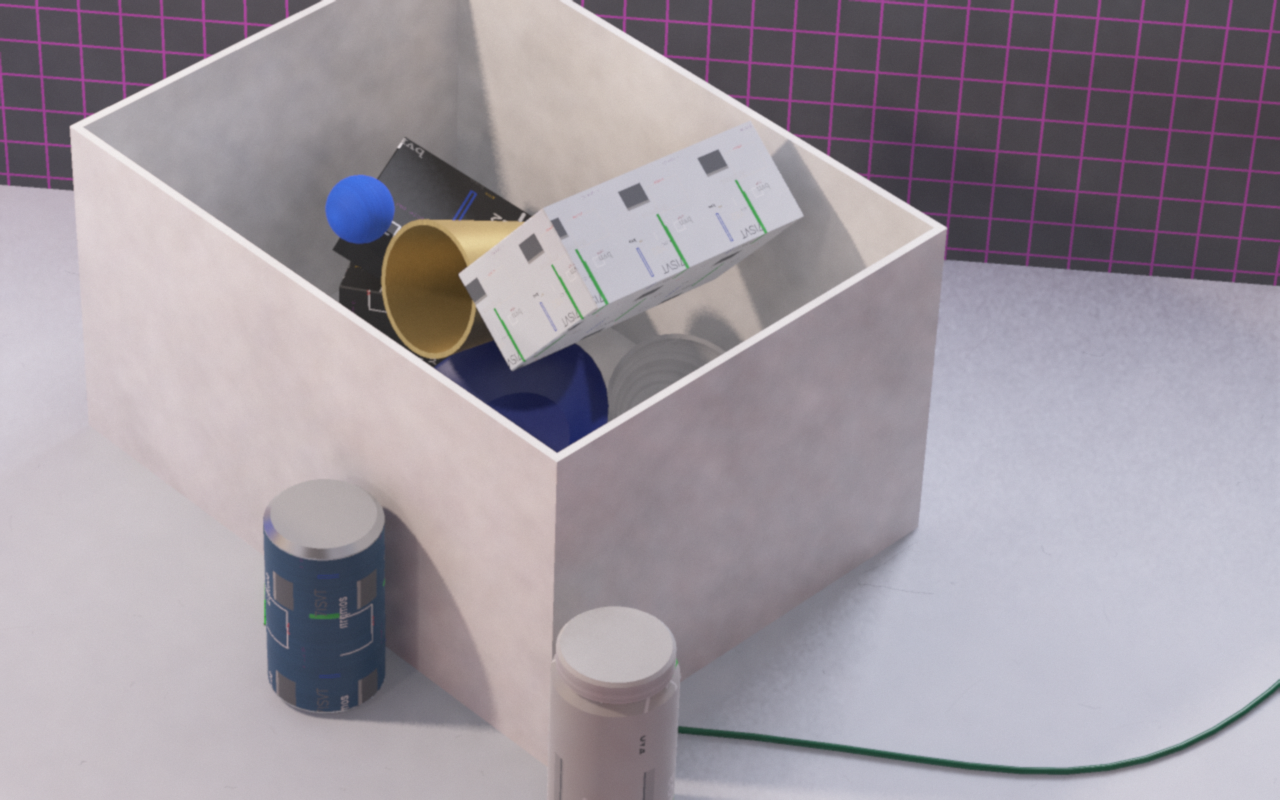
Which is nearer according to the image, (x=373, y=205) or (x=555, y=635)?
(x=555, y=635)

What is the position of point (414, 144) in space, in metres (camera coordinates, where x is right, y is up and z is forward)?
(-0.136, 0.154, 2.613)

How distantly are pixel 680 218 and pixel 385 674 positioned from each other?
30.5 centimetres

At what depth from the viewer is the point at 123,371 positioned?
254.4cm

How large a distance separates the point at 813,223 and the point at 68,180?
73.9cm

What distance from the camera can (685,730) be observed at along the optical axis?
241.0 cm

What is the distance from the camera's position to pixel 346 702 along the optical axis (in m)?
2.409

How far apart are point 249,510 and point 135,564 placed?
0.073 metres

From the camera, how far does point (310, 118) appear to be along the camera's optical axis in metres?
2.608

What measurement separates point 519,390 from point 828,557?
20.2cm

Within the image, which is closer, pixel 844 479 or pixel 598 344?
pixel 844 479

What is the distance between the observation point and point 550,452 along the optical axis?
225.6cm

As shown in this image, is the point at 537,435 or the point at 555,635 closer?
the point at 555,635

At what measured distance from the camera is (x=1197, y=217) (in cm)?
297.1

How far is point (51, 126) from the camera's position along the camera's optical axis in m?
3.009

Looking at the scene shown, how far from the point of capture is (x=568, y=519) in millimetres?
2284

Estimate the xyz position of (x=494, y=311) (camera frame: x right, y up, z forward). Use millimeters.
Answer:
(-81, 49, 2417)
